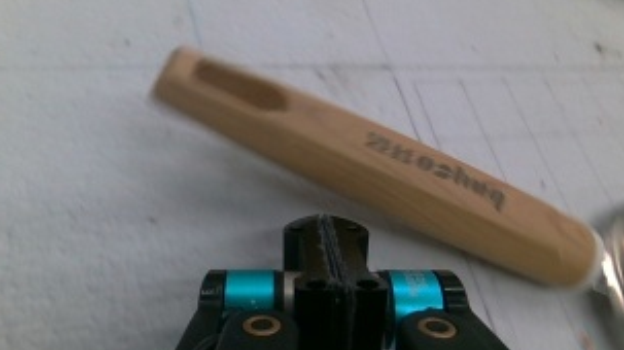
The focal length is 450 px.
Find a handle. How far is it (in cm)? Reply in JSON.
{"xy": [468, 208], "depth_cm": 11.3}
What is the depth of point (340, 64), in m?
0.151
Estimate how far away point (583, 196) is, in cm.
14.9
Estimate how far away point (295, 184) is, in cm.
12.9
